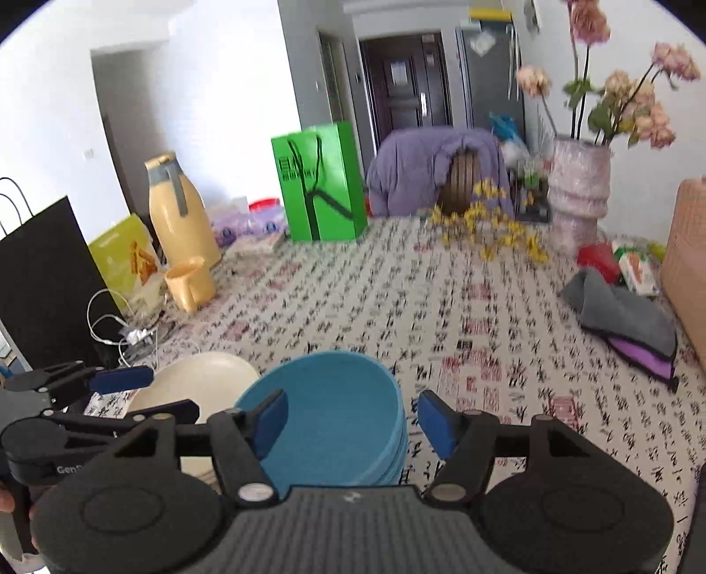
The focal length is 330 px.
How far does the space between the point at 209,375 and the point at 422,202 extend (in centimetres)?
108.2

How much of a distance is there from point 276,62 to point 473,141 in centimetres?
223.1

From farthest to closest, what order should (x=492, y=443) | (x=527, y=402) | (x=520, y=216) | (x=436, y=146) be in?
(x=520, y=216), (x=436, y=146), (x=527, y=402), (x=492, y=443)

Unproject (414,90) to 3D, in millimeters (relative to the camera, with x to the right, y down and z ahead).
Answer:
(861, -3258, 3801)

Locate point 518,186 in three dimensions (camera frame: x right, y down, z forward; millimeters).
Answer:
(1080, -871, 1837)

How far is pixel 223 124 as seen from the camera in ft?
8.703

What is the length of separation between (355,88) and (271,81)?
6.158ft

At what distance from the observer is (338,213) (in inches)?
28.05

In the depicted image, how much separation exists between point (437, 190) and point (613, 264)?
34.35 inches

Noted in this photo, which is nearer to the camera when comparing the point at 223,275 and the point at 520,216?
the point at 223,275

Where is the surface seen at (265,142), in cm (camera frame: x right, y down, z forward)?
(-83.5, -166.4, 269.2)

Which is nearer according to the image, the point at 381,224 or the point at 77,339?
the point at 77,339

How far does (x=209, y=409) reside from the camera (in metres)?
0.391

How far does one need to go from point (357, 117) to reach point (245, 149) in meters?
1.839

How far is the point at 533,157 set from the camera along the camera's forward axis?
177.9cm

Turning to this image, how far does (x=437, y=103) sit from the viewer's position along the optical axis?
3.812 meters

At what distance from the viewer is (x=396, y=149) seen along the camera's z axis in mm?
1195

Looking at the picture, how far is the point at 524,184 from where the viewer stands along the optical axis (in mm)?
1713

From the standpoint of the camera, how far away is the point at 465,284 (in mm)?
531

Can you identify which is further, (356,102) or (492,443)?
(356,102)

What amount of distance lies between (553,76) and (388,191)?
1406 mm

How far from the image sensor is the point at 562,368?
1.157ft

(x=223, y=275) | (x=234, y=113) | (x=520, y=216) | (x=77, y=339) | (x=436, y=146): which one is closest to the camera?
(x=77, y=339)
